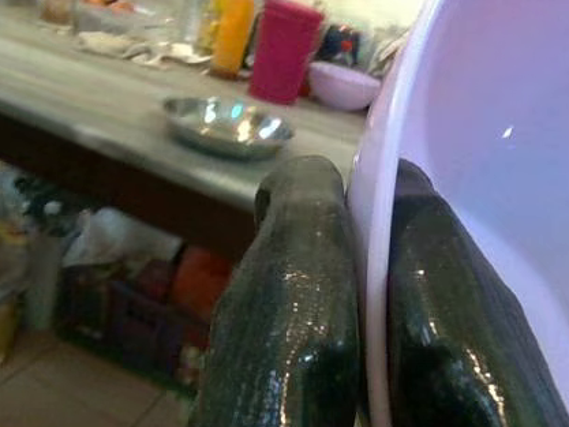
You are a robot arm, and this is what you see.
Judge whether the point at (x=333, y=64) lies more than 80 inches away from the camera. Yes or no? no
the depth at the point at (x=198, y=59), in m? 1.033
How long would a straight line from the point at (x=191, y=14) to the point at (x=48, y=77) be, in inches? 19.5
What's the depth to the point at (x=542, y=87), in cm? 12.4
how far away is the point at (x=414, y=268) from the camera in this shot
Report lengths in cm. 6.4
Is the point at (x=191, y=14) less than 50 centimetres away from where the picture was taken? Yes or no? no
